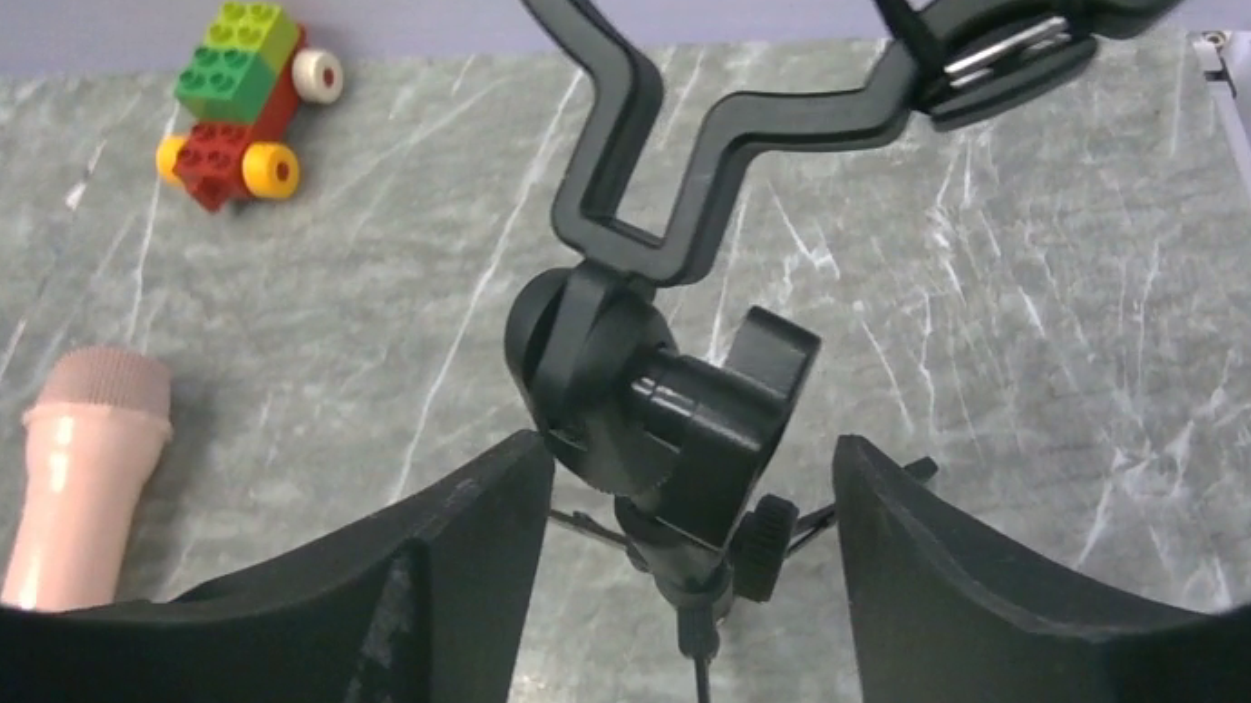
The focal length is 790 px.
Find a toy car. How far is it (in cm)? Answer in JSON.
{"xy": [258, 71], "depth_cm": 39.4}
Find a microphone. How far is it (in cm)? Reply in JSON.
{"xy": [96, 421], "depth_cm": 31.2}
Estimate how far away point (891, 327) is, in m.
0.356
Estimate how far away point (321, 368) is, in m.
0.364
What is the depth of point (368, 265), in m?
0.388
